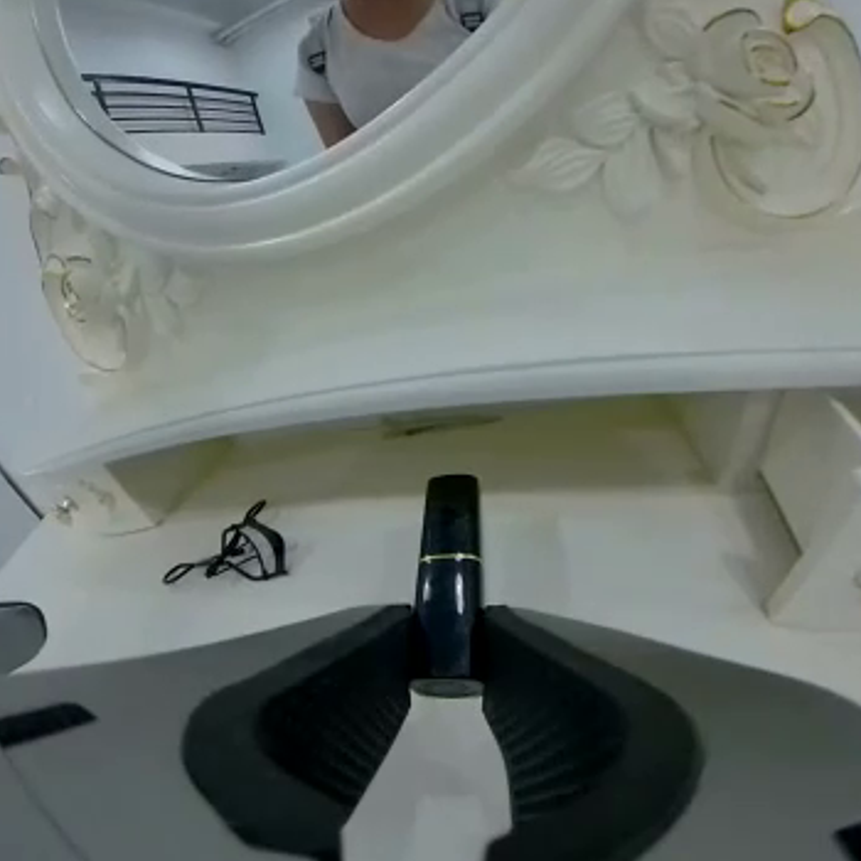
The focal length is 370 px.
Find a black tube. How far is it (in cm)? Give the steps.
Position in the image: (451, 544)
Endpoints: (447, 476), (447, 687)
Apparent size = 687 − 476 = 211 px
True size ≈ 6.9 cm
Distance from the camera = focal length × true size / apparent size = 370 × 6.9 / 211 = 12.1 cm
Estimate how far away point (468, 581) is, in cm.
11.4
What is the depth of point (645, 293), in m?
0.144
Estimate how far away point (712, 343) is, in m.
0.099
